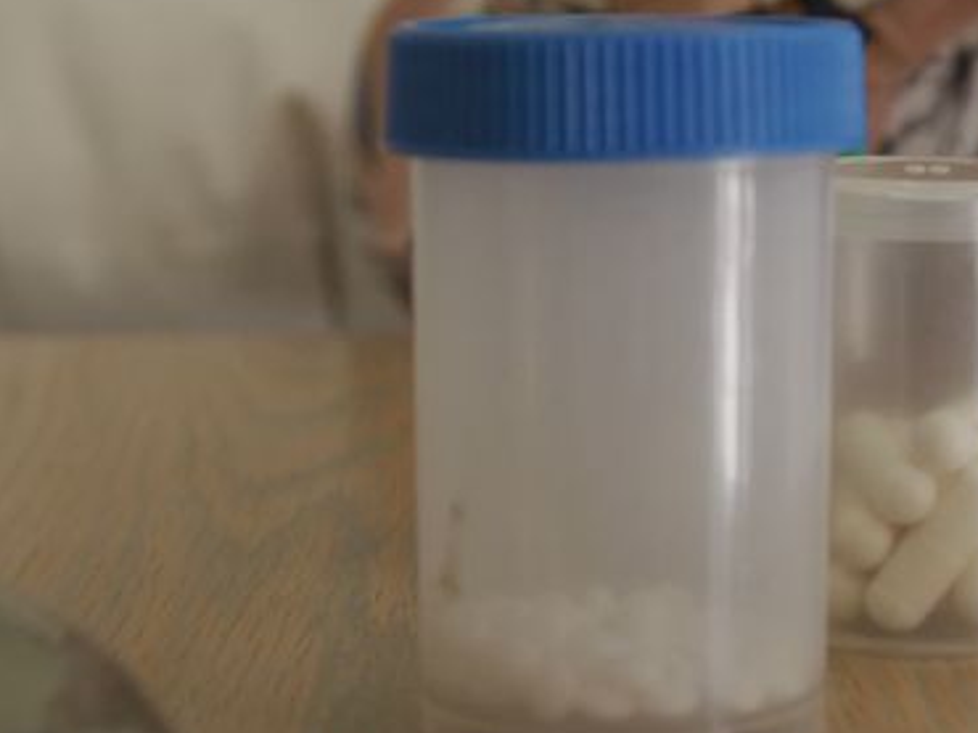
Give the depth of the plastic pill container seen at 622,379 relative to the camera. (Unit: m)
0.522 m
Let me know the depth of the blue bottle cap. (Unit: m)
0.506 m
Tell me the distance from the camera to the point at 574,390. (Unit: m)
0.522 m
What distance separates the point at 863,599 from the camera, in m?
0.584 m
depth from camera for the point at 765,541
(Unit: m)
0.531 m
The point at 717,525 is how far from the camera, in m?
0.527 m
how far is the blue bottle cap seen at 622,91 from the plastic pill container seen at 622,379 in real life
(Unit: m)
0.041 m
